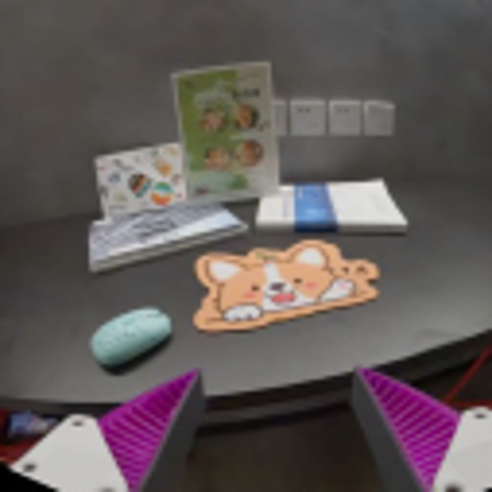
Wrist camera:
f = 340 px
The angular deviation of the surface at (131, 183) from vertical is 17°.
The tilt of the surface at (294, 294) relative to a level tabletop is 0°.
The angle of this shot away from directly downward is 63°.
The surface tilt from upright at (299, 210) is 88°.
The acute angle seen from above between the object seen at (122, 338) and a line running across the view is 40°.
